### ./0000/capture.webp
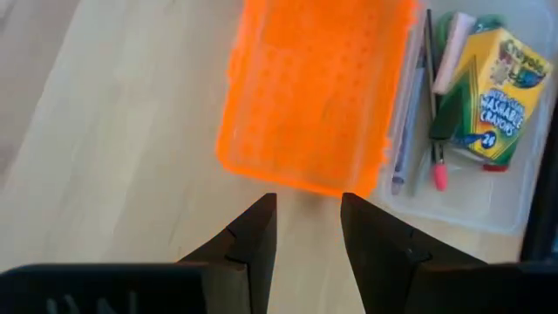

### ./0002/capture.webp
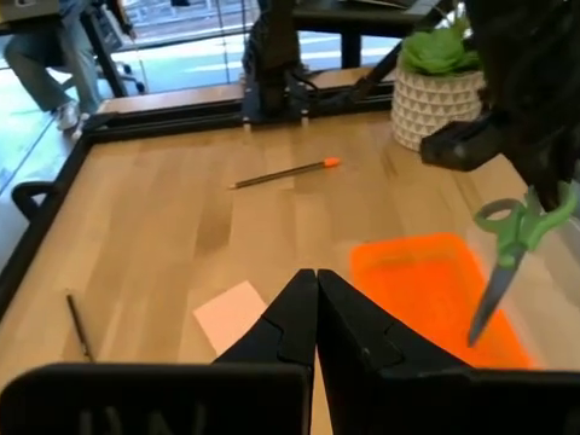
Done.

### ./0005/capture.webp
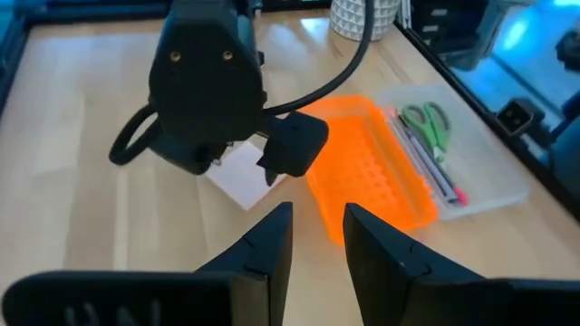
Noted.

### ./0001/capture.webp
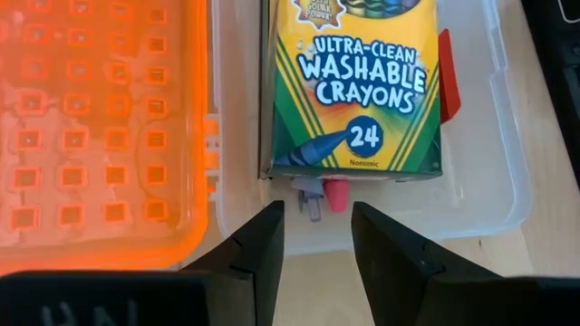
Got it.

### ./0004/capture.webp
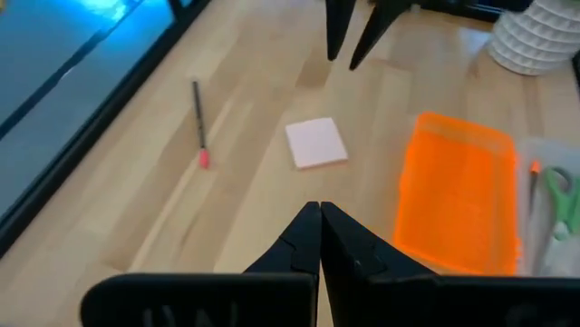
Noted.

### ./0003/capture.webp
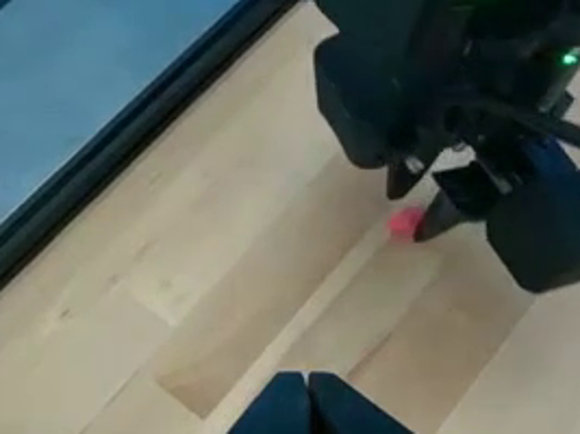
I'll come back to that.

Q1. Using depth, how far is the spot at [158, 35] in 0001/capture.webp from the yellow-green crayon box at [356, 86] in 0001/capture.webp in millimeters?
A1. 109 millimeters

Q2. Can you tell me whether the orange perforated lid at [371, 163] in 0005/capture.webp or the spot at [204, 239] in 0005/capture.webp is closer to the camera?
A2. The spot at [204, 239] in 0005/capture.webp

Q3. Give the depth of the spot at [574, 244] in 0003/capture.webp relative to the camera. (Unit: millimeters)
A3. 283 millimeters

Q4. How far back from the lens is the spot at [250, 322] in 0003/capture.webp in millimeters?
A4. 380 millimeters

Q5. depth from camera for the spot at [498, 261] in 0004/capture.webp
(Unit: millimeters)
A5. 345 millimeters

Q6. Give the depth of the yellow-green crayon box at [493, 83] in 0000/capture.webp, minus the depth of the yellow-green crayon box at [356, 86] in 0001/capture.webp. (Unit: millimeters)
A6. 122 millimeters

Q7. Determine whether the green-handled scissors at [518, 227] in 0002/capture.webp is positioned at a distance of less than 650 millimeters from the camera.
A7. Yes

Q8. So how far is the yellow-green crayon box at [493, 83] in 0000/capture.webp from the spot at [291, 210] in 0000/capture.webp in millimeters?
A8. 204 millimeters

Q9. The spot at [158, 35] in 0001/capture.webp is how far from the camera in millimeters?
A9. 153 millimeters

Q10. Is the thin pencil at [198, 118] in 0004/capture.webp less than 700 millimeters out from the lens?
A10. Yes

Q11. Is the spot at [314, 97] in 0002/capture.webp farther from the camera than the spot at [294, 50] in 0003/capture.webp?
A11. Yes

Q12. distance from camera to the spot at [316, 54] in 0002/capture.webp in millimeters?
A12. 2149 millimeters

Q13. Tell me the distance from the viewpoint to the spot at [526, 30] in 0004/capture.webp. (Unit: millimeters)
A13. 474 millimeters

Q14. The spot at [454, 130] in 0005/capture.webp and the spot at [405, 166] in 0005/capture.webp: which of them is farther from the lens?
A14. The spot at [454, 130] in 0005/capture.webp

